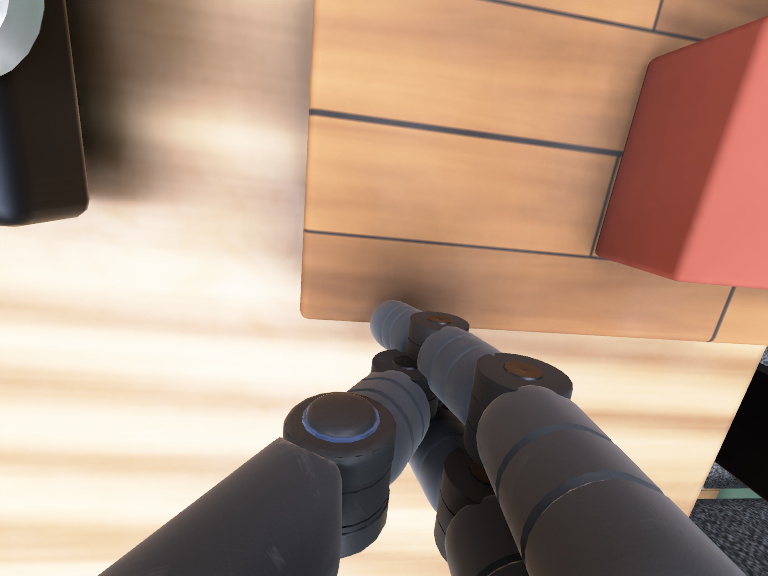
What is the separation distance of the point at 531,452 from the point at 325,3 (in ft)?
0.49

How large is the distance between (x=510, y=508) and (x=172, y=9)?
0.702 ft

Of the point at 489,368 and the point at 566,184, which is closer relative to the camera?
the point at 489,368

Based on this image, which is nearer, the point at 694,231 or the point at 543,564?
the point at 543,564

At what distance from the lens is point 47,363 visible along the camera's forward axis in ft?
0.64

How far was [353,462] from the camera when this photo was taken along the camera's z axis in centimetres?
7.5

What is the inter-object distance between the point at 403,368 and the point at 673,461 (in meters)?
0.28

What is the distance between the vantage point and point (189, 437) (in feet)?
0.71

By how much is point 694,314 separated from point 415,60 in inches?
7.15

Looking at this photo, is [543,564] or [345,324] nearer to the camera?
[543,564]

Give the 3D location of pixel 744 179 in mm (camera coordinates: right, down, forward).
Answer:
(115, -34, 114)

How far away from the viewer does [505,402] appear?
0.08 m

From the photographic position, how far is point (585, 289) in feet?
0.56

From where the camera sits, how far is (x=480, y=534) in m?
0.08

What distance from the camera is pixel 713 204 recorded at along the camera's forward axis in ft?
0.38

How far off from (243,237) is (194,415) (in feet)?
0.37

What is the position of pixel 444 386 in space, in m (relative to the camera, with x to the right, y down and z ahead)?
(0.017, 0.028, 0.103)

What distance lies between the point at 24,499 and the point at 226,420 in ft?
0.43

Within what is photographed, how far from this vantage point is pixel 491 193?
0.499ft

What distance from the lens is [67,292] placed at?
184 mm

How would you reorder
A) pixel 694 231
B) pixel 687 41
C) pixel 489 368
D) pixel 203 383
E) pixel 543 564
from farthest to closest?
pixel 203 383 > pixel 687 41 > pixel 694 231 > pixel 489 368 > pixel 543 564

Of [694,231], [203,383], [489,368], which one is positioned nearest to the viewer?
[489,368]

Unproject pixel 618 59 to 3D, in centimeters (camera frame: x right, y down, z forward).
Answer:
(9.2, -9.0, 14.2)
